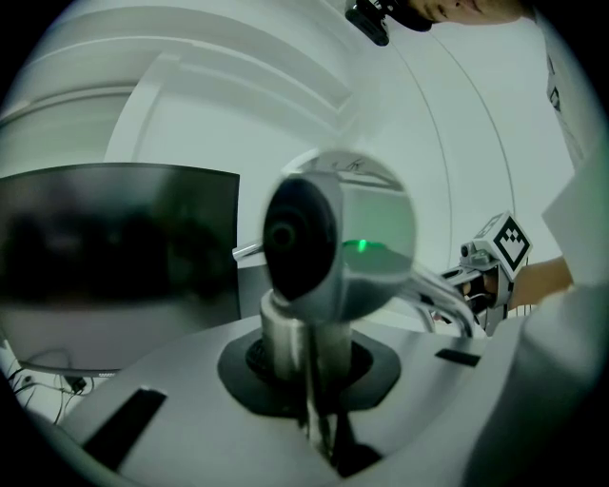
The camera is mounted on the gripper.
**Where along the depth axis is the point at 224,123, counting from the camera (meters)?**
Approximately 0.361 m.

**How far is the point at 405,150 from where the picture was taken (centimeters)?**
Roughly 57.7 cm from the viewpoint.

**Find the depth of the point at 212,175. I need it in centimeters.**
It's about 19.6 cm away.

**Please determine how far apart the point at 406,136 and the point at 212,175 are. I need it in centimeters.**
Roughly 89.0 cm in a straight line.

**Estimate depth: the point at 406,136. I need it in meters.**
Estimated at 0.556 m.

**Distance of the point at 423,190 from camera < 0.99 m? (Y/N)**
Y

